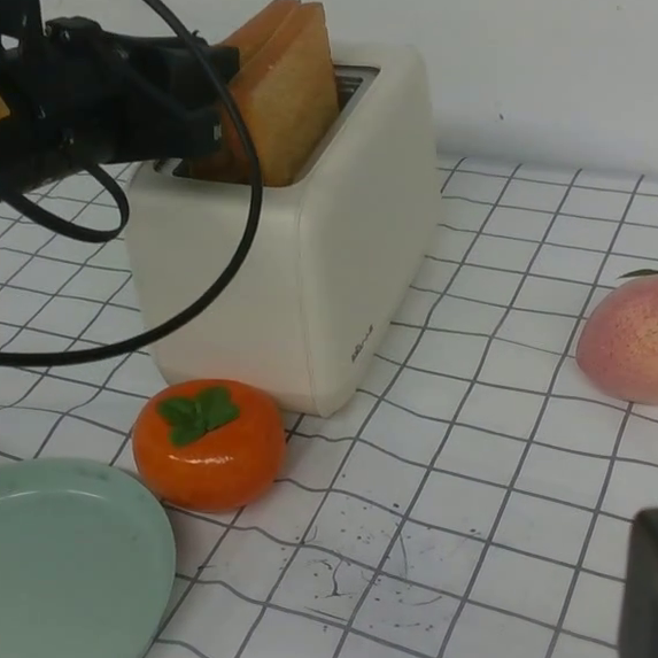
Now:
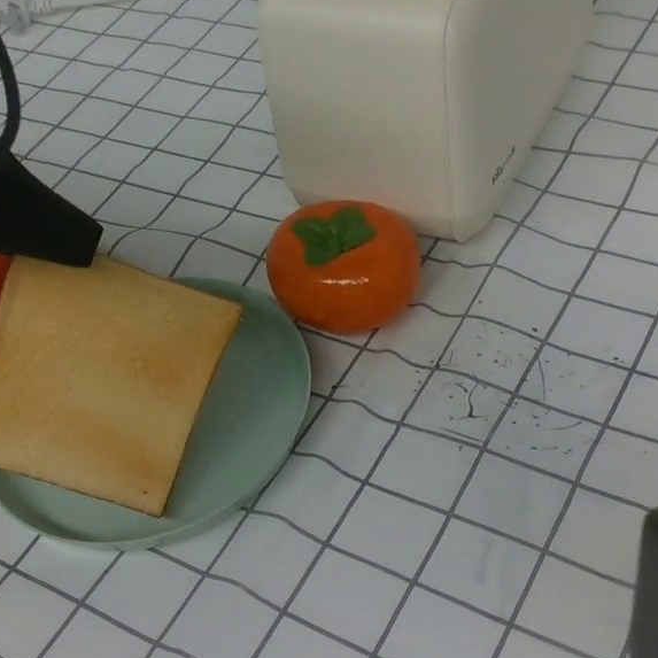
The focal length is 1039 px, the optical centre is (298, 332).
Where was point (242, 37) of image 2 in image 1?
[113, 217]
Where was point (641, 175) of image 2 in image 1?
[491, 349]
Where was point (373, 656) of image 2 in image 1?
out of view
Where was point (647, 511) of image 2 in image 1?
out of view
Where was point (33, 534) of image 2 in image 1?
out of view
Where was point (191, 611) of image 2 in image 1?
out of view
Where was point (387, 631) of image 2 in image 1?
out of view
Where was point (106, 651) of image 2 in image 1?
out of view
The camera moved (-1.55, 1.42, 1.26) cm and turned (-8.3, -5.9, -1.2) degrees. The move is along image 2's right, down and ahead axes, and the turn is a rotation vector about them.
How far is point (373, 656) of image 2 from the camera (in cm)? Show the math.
Same point in image 1: out of view, so can't triangulate
Depth: about 47.0 cm
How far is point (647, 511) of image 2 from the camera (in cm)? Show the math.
Same point in image 1: out of view, so can't triangulate
Depth: about 49.0 cm
